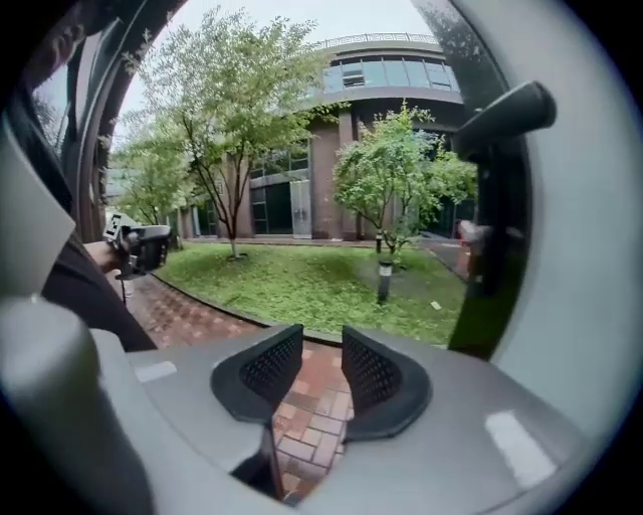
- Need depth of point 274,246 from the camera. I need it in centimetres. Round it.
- 523 cm.
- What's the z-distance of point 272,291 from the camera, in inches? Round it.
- 87 in.
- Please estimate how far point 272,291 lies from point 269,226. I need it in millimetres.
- 5859 mm.
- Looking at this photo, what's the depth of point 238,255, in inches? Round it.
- 161 in.
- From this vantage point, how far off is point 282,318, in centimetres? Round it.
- 160 cm.
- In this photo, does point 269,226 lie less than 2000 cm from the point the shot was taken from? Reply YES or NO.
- YES.
